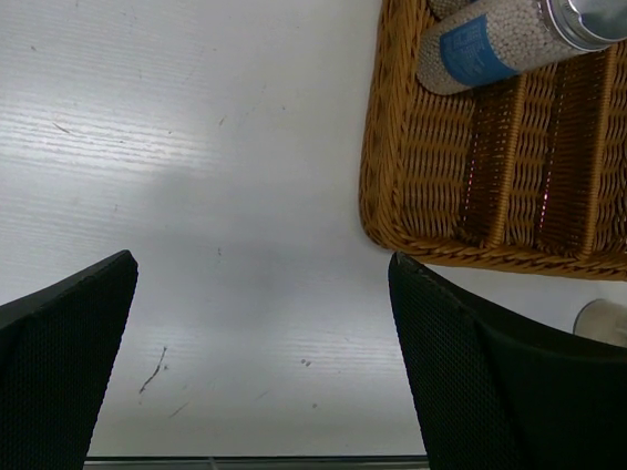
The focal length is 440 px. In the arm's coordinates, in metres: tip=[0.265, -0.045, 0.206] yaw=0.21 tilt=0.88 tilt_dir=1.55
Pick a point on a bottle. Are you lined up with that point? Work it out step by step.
Bottle: pixel (566, 9)
Spot straight below the gripper: (204, 221)
Gap right in the image ≈ 0.170 m
Gap up in the image ≈ 0.118 m
Image right, in the arm's axes = (cos(yaw), sin(yaw)) = (cos(0.21), sin(0.21)) = (0.978, 0.208)
Image up, in the arm's axes = (-sin(yaw), cos(yaw)) = (-0.208, 0.978)
Move = gap right × image right + gap up × image up = 0.170 × (0.978, 0.208) + 0.118 × (-0.208, 0.978) = (0.142, 0.151) m
New position = tip + move = (0.265, -0.045) + (0.142, 0.151) = (0.407, 0.106) m
Distance to move = √(0.142² + 0.151²) = 0.207 m
Lined up (within 0.02 m)? 0.207 ≥ 0.02, so no
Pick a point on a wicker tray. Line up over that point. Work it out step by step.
Wicker tray: pixel (504, 175)
Spot straight below the gripper: (204, 221)
Gap right in the image ≈ 0.221 m
Gap up in the image ≈ 0.036 m
Image right, in the arm's axes = (cos(yaw), sin(yaw)) = (cos(0.21), sin(0.21)) = (0.978, 0.208)
Image up, in the arm's axes = (-sin(yaw), cos(yaw)) = (-0.208, 0.978)
Move = gap right × image right + gap up × image up = 0.221 × (0.978, 0.208) + 0.036 × (-0.208, 0.978) = (0.209, 0.081) m
New position = tip + move = (0.265, -0.045) + (0.209, 0.081) = (0.474, 0.036) m
Distance to move = √(0.209² + 0.081²) = 0.224 m
Lined up already (within 0.02 m)? 0.224 ≥ 0.02, so no
